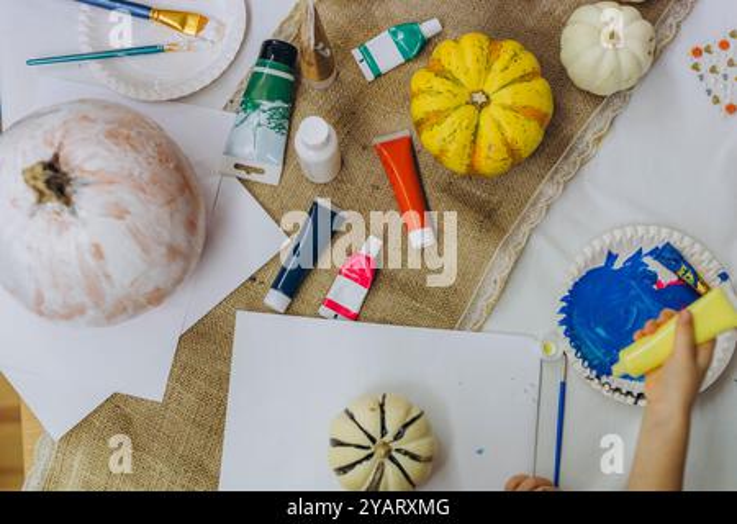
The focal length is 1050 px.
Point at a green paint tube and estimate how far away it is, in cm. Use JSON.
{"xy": [264, 117], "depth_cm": 103.2}
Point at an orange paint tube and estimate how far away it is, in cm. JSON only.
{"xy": [406, 185], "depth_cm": 103.6}
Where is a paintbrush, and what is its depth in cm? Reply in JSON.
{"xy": [112, 54], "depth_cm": 103.8}
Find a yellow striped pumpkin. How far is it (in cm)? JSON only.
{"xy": [480, 105], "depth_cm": 96.7}
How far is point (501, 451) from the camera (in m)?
1.02
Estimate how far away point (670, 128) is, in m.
1.05
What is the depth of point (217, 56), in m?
1.05
